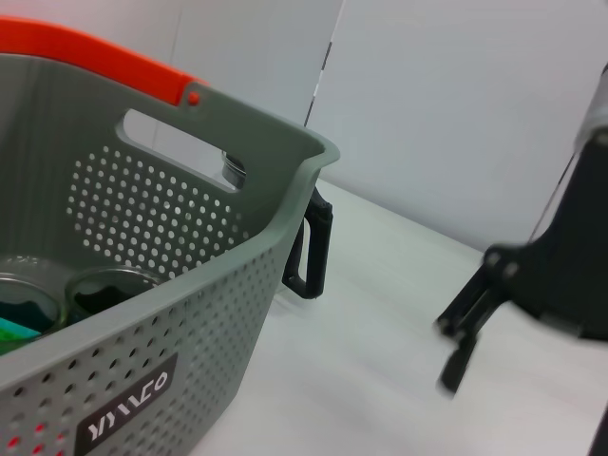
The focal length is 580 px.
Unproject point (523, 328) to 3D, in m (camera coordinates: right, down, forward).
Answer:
(0.262, 0.112, 0.677)

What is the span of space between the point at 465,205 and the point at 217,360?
0.67m

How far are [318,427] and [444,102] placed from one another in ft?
2.00

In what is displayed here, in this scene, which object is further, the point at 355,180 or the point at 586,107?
the point at 355,180

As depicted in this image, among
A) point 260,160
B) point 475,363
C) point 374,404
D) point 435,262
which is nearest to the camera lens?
point 260,160

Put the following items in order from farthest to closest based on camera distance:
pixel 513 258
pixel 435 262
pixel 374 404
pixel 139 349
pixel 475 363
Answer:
pixel 435 262 → pixel 475 363 → pixel 374 404 → pixel 513 258 → pixel 139 349

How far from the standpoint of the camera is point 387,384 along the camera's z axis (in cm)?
48.7

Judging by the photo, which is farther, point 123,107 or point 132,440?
point 123,107

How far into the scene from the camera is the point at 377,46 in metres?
0.89

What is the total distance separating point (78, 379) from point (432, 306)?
0.51 meters

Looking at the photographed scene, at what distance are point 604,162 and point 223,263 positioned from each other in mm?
183

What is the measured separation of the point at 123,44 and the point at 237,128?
18.8cm

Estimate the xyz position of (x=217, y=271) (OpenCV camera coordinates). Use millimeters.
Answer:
(-35, 17, 248)

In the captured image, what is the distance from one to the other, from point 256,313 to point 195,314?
91 mm

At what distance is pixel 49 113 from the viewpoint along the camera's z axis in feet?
1.42

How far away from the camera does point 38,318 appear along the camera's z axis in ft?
1.26

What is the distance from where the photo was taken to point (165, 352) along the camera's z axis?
0.812 ft

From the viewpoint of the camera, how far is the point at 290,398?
0.43 m

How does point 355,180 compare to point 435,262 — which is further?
point 355,180

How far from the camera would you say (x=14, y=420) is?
0.593 feet

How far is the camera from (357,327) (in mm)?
558

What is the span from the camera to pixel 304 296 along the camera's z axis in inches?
21.18

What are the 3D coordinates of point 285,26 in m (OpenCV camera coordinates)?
(-0.016, -0.271, 0.766)
